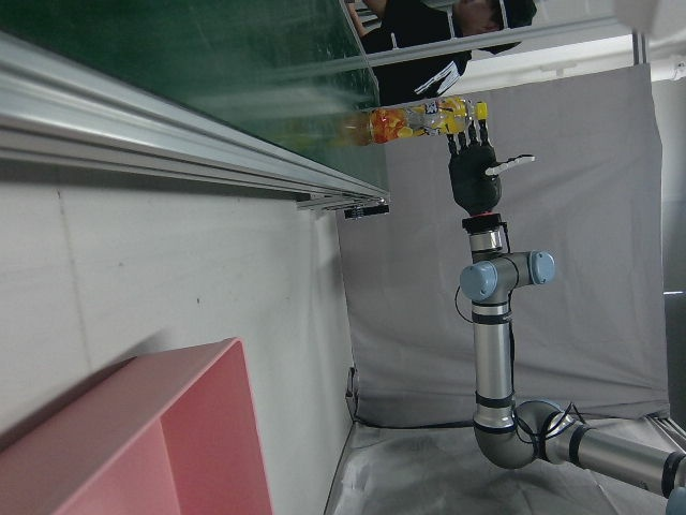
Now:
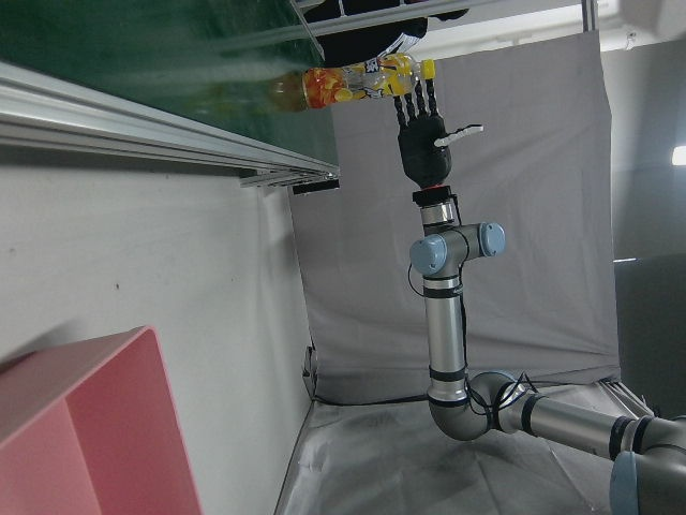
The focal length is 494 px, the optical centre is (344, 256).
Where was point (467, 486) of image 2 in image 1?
[511, 514]
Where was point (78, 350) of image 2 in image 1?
[177, 357]
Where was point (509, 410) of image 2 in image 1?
[556, 440]
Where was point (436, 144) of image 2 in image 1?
[487, 173]
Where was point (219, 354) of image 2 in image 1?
[276, 369]
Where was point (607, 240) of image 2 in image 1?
[657, 272]
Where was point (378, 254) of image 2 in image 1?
[423, 279]
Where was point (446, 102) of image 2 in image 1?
[496, 130]
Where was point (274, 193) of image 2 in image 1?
[325, 216]
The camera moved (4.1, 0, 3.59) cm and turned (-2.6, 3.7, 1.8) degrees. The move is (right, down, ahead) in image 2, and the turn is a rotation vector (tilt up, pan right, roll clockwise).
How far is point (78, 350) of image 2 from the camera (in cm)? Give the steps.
In image 1: (177, 357)
Lens distortion: small
Without the rotation = (177, 357) rotated by (2.6, -3.7, -1.8) degrees = (145, 342)
Shift in x = 145 − 78 = 67 px
Pixels from centre = 145 − 344 = -199 px
Depth = (focal length × move right − pixels from centre × move ahead) ÷ shift = (494 × 4.1 − (-199) × 3.59) ÷ 67 = (2025.4 − (-714.41)) ÷ 67 = 2739.81 ÷ 67 = 40.9 cm
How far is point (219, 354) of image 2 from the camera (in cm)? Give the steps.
In image 1: (276, 369)
Lens distortion: small
Without the rotation = (276, 369) rotated by (2.6, -3.7, -1.8) degrees = (247, 349)
Shift in x = 247 − 219 = 28 px
Pixels from centre = 247 − 344 = -97 px
Depth = (focal length × move right − pixels from centre × move ahead) ÷ shift = (494 × 4.1 − (-97) × 3.59) ÷ 28 = (2025.4 − (-348.23)) ÷ 28 = 2373.63 ÷ 28 = 84.8 cm
